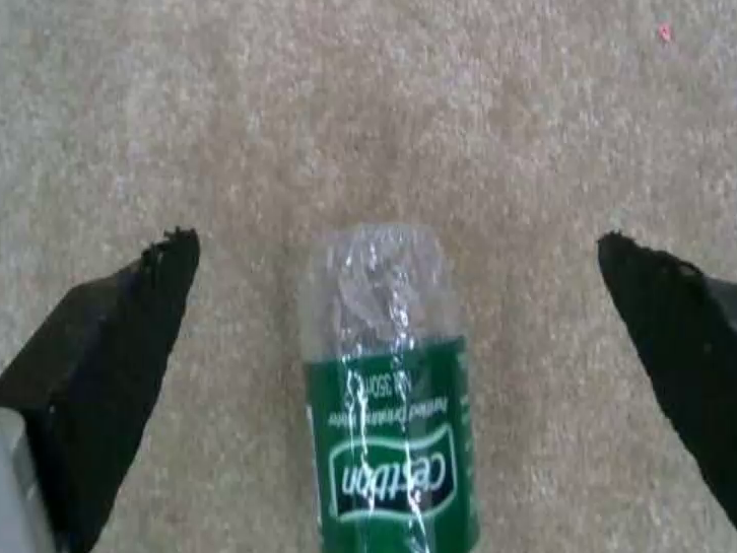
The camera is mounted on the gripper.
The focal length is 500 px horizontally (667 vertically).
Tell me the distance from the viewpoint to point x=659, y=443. 23.3 cm from the camera.
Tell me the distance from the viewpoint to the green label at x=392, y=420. 16.1 cm from the camera.
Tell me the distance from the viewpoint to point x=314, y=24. 24.3 cm from the camera.
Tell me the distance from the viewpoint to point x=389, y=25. 24.7 cm from the camera.
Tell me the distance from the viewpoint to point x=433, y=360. 16.8 cm from the camera.
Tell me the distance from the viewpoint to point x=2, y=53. 22.8 cm from the camera.
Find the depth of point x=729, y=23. Looks like 26.5 cm.
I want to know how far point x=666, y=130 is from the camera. Its depth is about 25.3 cm.
